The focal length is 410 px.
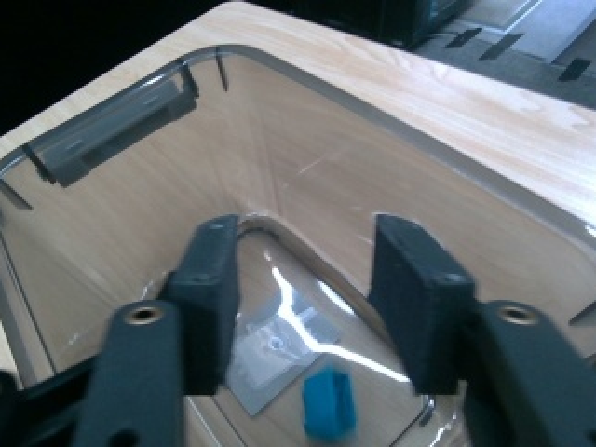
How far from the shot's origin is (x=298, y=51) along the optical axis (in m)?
0.452

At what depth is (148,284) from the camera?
290mm

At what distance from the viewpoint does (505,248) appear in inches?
6.25

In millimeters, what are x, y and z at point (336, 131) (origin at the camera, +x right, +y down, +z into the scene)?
(18, -45, 201)

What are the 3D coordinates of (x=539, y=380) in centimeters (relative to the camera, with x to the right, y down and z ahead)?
(3.2, 2.1, 5.5)

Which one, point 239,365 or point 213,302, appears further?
point 239,365

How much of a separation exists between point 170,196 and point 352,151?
0.427 ft

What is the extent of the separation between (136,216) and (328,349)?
0.146 meters

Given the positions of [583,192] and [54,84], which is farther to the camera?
[54,84]

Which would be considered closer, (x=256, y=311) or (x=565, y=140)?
(x=256, y=311)

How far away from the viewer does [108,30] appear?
82.0cm

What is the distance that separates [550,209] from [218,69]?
17.9cm

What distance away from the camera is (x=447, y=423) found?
216 mm

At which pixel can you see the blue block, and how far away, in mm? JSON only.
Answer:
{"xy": [328, 401], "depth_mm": 210}

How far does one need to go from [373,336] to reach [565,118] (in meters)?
0.249

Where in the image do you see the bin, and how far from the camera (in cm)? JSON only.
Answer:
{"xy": [110, 120], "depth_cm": 21.3}

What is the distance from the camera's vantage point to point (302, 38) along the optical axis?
46.9cm

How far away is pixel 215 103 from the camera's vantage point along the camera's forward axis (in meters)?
0.243

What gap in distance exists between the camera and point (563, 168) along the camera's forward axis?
31.0 centimetres
